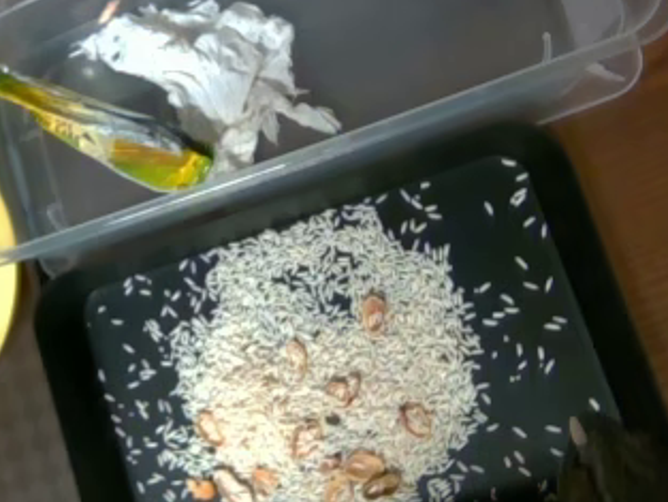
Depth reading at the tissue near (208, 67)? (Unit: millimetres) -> 350
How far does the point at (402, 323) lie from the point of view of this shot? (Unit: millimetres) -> 363
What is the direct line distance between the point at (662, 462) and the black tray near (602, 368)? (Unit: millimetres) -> 283
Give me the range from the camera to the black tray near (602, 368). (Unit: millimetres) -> 355
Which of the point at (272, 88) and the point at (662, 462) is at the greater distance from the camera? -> point at (272, 88)
